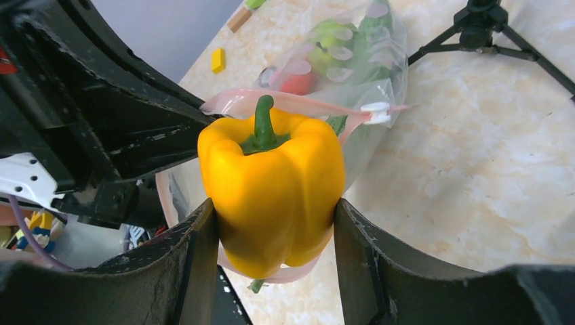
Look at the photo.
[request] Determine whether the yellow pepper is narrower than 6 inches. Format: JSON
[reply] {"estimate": true}
